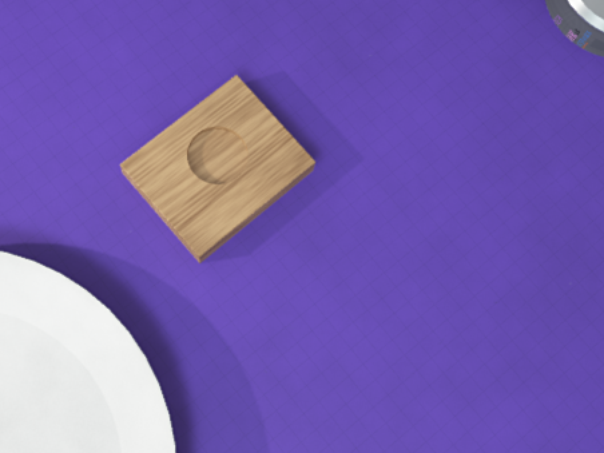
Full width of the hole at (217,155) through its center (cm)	3.3
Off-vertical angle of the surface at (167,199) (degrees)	90
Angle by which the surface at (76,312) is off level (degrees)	36
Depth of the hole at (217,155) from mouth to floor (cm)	0.5
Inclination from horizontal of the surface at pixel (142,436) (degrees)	31
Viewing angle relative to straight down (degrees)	15
